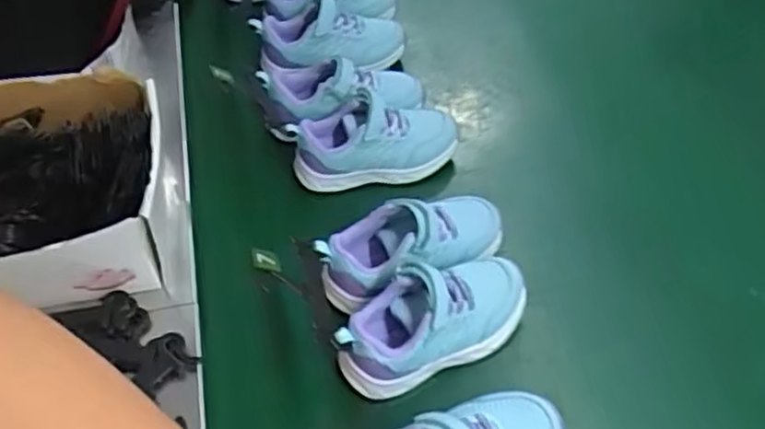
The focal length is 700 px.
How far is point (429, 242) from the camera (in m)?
0.56
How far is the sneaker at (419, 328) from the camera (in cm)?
54.8
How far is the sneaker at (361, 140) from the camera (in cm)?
67.4
